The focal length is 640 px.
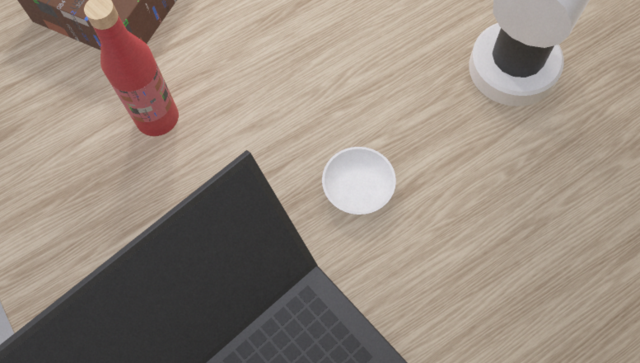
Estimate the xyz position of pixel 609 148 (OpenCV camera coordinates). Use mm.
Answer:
(374, -42, 829)

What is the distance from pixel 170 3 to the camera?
0.928m

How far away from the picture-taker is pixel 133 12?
852mm

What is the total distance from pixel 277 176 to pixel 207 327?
0.219 m

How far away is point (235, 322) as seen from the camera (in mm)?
724

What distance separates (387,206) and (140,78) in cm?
33.8

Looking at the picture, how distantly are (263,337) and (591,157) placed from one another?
18.67 inches

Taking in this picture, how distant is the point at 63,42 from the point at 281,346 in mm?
545

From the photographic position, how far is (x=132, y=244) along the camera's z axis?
0.606 metres

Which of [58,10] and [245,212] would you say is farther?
[58,10]

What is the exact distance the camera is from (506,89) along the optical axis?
0.828m

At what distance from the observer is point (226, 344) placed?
0.730 meters

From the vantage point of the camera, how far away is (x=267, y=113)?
863mm

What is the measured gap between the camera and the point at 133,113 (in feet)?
2.626

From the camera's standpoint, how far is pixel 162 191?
0.821 m

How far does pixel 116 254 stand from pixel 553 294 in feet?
1.633

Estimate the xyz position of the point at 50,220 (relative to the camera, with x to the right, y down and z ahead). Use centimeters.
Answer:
(-34.5, 5.0, 81.0)

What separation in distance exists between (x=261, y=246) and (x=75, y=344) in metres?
0.212

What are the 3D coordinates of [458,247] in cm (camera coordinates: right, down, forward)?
(16.9, 8.1, 78.1)
